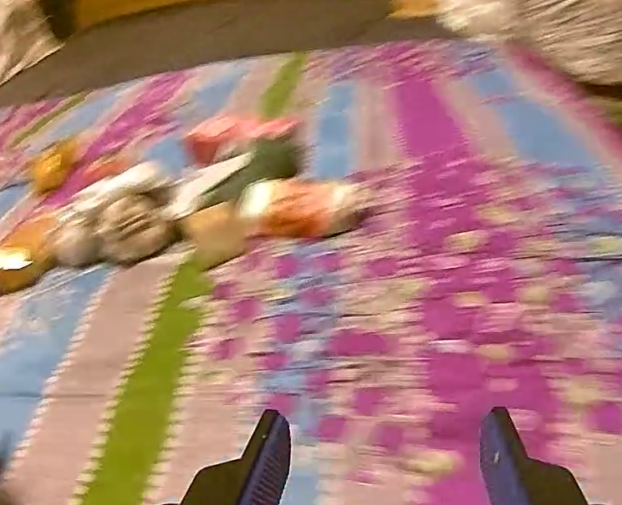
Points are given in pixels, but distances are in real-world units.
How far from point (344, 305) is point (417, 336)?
56mm

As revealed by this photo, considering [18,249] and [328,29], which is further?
[328,29]

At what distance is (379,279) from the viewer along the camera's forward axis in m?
0.35

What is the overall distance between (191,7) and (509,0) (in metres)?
1.09

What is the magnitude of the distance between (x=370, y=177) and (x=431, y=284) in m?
0.17

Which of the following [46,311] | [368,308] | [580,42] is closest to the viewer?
[368,308]

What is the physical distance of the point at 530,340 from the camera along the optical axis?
28.2 centimetres

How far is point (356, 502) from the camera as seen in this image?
0.719ft

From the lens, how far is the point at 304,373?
29.2cm

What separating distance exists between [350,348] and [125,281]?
198 mm

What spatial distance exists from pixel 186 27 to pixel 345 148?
1.05 m

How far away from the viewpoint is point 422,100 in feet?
2.12

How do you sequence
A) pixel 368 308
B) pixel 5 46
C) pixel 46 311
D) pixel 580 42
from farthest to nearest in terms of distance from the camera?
pixel 5 46, pixel 580 42, pixel 46 311, pixel 368 308

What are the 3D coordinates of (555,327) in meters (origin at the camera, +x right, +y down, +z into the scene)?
(0.148, 0.045, 0.286)

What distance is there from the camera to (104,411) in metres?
0.29

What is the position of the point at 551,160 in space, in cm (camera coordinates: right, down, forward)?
(23.0, -9.3, 45.7)

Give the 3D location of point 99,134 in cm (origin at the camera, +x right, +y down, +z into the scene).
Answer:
(-32.6, -18.1, 72.7)

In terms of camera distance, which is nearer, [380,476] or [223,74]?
[380,476]

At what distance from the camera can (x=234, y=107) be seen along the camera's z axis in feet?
2.37

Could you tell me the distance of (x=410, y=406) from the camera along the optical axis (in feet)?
0.85

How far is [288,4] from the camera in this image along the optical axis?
141.2 cm

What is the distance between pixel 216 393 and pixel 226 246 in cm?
13.1

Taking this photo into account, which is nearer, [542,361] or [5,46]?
[542,361]
